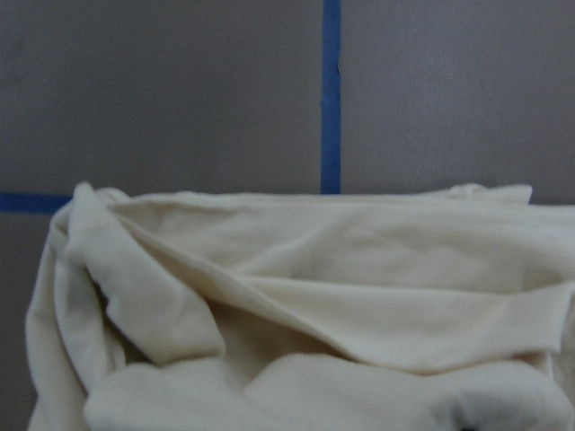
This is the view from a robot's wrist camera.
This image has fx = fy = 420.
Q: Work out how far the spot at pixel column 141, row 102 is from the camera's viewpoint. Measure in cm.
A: 21.8
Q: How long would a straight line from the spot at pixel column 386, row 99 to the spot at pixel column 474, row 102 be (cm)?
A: 4.5
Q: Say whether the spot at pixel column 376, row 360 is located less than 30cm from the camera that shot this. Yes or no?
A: Yes
